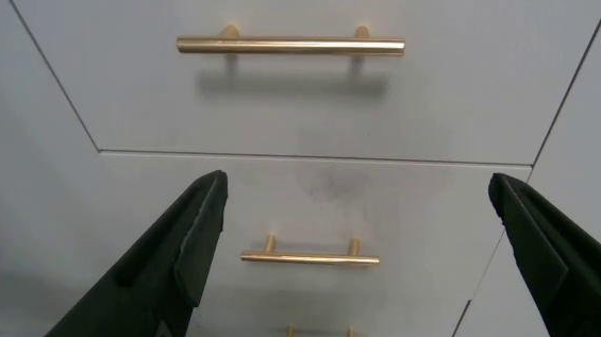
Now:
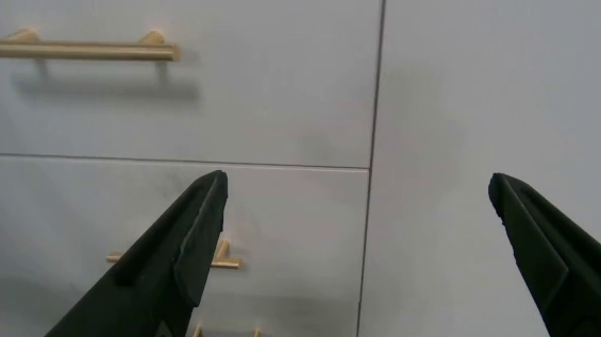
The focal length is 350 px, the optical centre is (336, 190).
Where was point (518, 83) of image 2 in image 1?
out of view
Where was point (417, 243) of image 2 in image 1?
hidden
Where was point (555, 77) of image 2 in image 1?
out of view
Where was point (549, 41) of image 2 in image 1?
out of view
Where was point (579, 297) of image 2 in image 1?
on the gripper
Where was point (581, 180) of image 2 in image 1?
out of view
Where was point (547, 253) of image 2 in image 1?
on the gripper
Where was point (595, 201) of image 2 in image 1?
out of view
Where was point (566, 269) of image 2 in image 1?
on the gripper
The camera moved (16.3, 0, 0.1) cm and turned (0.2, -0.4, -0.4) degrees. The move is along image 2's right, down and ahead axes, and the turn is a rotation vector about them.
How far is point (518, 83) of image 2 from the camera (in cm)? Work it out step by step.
Same point in image 1: out of view, so can't triangulate
Estimated depth ≈ 22.6 cm
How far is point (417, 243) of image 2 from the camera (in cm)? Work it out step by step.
Same point in image 1: hidden, so can't triangulate
Estimated depth ≈ 34.9 cm
